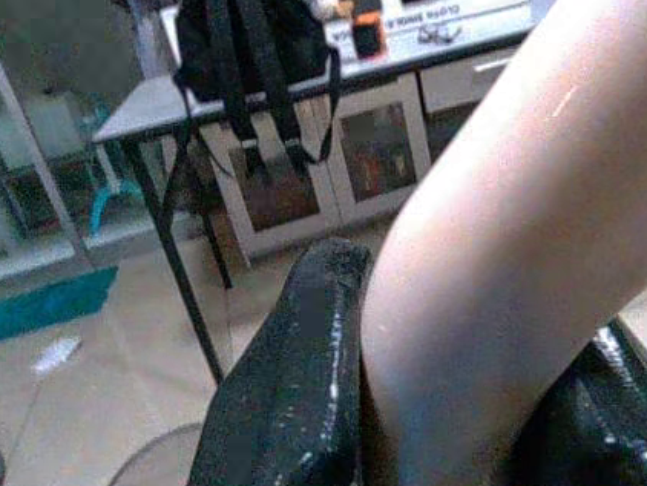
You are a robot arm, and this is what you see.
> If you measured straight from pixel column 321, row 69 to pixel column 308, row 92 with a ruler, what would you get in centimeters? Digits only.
5.1
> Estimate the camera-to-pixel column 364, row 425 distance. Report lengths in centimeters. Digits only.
6.9
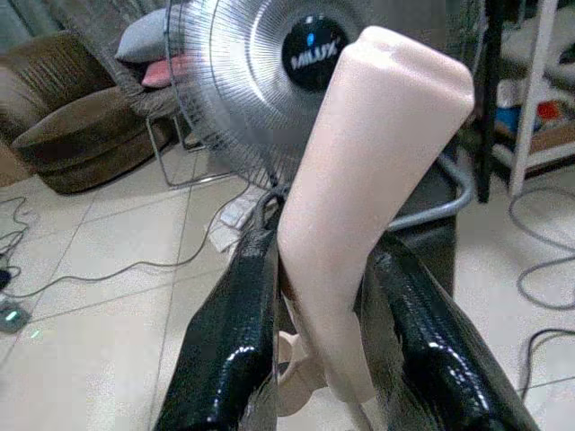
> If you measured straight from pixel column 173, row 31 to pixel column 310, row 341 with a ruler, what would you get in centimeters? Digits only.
57.3
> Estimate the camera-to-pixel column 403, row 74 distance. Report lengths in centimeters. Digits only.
6.3
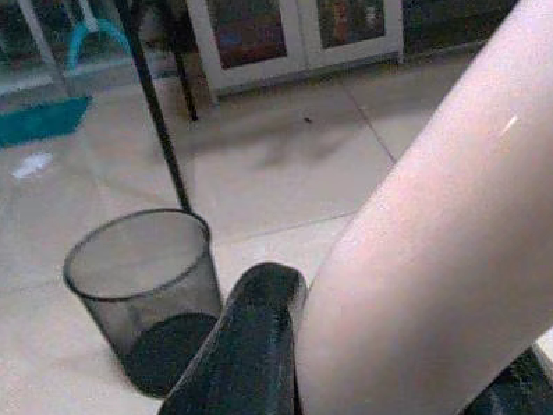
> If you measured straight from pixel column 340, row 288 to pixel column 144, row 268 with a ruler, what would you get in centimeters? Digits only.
99.3
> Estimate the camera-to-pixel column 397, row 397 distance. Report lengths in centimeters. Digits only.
5.8
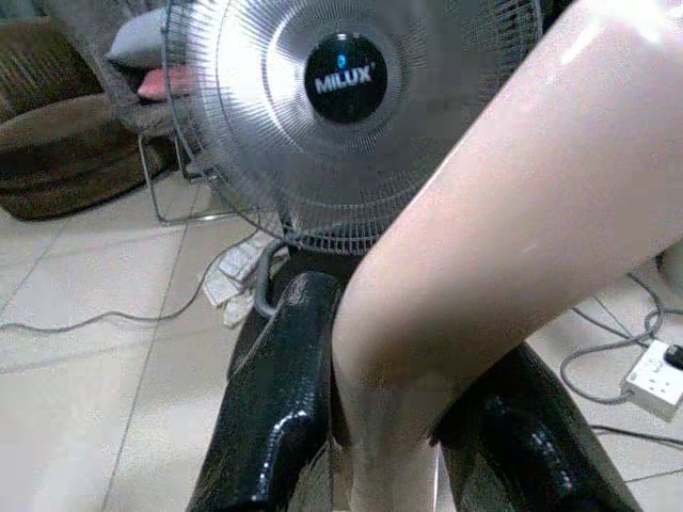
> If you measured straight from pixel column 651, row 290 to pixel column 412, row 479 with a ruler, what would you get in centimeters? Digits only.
116.2
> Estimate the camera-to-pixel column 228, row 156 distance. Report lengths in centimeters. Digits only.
58.1
